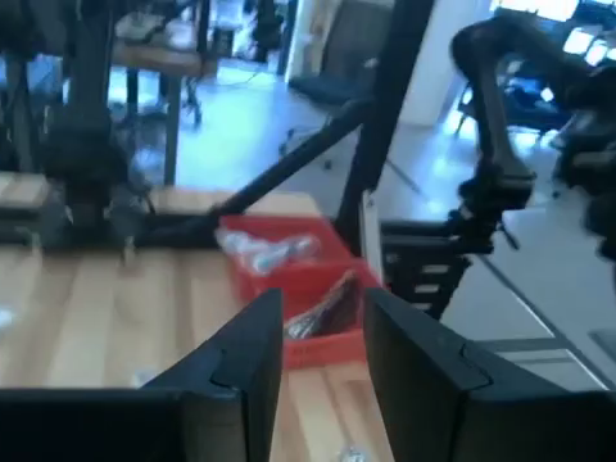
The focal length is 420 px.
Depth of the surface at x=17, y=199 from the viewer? That's 56 cm.
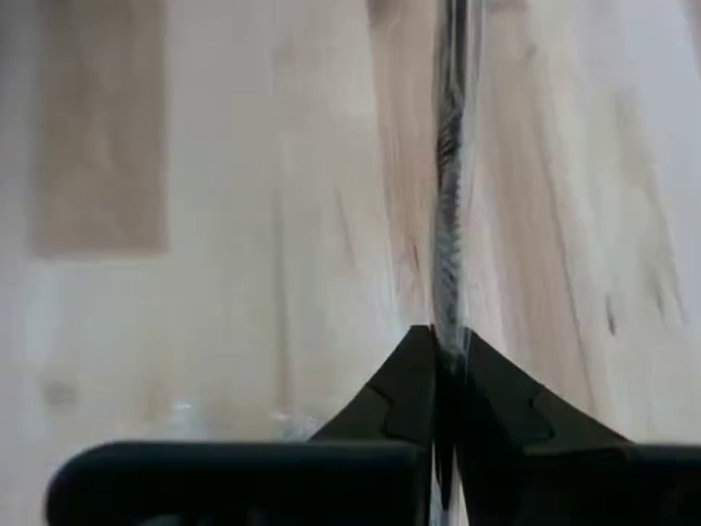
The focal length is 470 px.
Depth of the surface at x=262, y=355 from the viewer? That's 18 cm.
